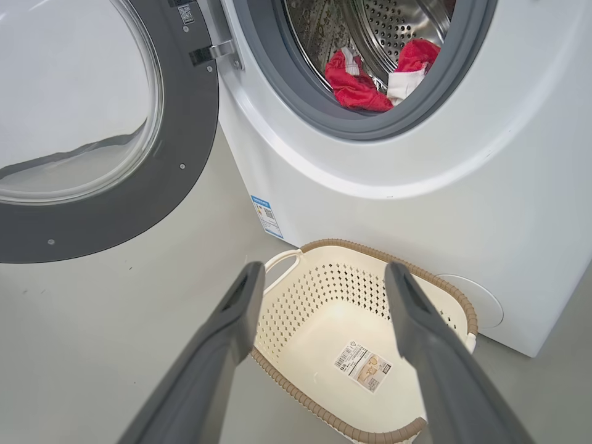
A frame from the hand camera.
> How far into the scene is the clothes near [358, 86], counting from the camera? In cm, please. Number only.
44.2
> Find the depth of the washing machine door near [44, 129]. In cm, please. Number only.
39.8
> Please determine how far apart the clothes near [358, 86] and the washing machine door near [44, 129] are. In cm, please. Number only.
42.6
> The spot at pixel [0, 45] — depth? In cm, please. Number only.
34.2
> What is the true 3D distance from the spot at pixel [534, 359] to the spot at pixel [379, 331]? In cm, please. Number only.
22.6
